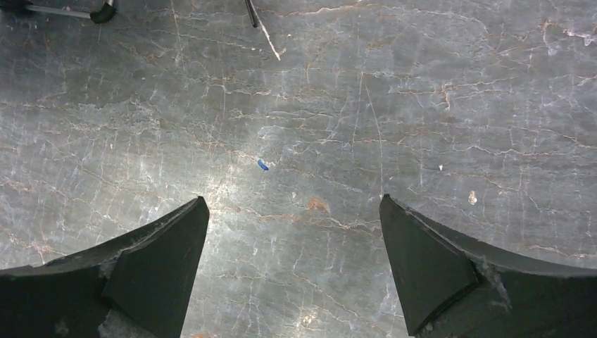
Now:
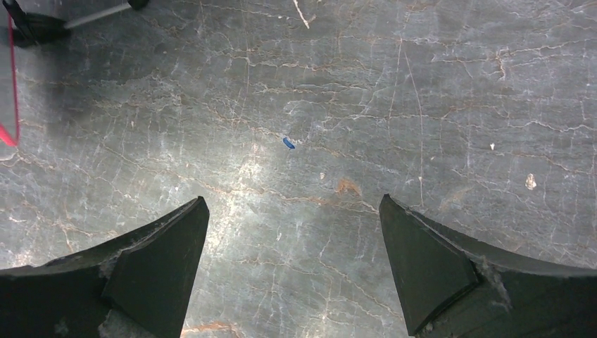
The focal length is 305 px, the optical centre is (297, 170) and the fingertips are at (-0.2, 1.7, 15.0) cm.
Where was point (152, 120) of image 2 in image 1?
[132, 143]
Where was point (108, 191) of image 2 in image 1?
[86, 212]
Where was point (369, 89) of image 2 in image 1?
[334, 116]
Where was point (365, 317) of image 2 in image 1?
[335, 323]
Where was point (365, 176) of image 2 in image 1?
[333, 194]
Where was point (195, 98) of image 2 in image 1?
[173, 123]
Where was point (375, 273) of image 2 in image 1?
[343, 282]
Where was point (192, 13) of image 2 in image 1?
[170, 42]
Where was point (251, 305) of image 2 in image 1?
[230, 317]
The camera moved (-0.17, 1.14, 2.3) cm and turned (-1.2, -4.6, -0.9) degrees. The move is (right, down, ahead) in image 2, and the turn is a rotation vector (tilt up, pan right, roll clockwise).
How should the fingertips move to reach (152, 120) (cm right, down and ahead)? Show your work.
In image 1: (132, 143)
Lens distortion: small
Corrected for the turn = (132, 143) rotated by (1.2, 4.6, 0.9) degrees = (163, 135)
Shift in y = 135 - 120 = 15 px
Pixels from centre = 135 - 170 = -35 px
Depth = (focal length * move down - pixels from centre * move ahead) / shift = (305 * 1.14 - (-35) * 2.3) / 15 = (347.7 - (-80.5)) / 15 = 428.2 / 15 = 28.5 cm
Right of the camera = (x - centre x) * depth / focal length = (152 - 297) * 28.5 / 305 = -13.5 cm
Down from the camera = (y - centre y) * depth / focal length = (120 - 170) * 28.5 / 305 = -4.7 cm
Offset = (right, down, depth) - fingertips = (-13.5, -4.7, 28.5) - (-0.2, 1.7, 15.0) = (-13.3, -6.4, 13.5) cm
If I closed now, would that point be between the fingertips? no
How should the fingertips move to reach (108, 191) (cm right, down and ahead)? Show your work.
In image 1: (86, 212)
Lens distortion: small
Corrected for the turn = (86, 212) rotated by (1.2, 4.6, 0.9) degrees = (120, 201)
Shift in x = 120 - 108 = 12 px
Pixels from centre = 120 - 297 = -177 px
Depth = (focal length * move right - pixels from centre * move ahead) / shift = (305 * (-0.17) - (-177) * 2.3) / 12 = (-51.85 - (-407.1)) / 12 = 355.25 / 12 = 29.6 cm
Right of the camera ≈ -18.5 cm
Down from the camera ≈ 2.1 cm
Offset = (right, down, depth) - fingertips = (-18.5, 2.1, 29.6) - (-0.2, 1.7, 15.0) = (-18.3, 0.4, 14.6) cm
If I closed now, would that point be between the fingertips? no
